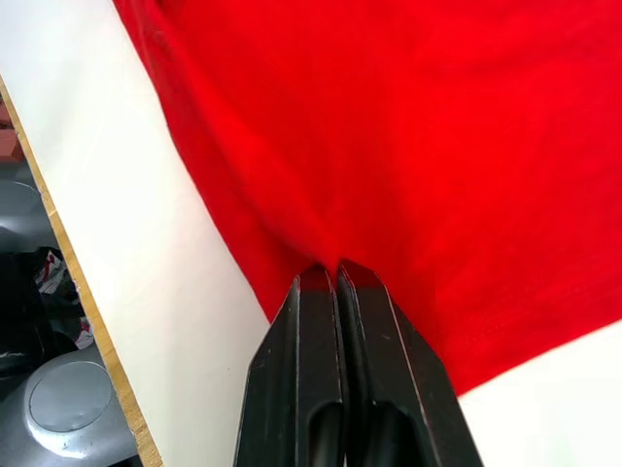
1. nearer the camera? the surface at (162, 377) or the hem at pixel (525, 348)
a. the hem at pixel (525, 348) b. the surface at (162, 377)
a. the hem at pixel (525, 348)
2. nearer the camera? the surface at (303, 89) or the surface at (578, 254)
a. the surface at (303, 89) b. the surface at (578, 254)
b. the surface at (578, 254)
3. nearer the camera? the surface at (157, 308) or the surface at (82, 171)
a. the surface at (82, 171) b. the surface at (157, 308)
b. the surface at (157, 308)
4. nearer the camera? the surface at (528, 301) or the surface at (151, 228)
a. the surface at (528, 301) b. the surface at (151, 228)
a. the surface at (528, 301)
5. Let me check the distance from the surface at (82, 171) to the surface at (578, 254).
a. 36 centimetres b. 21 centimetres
b. 21 centimetres
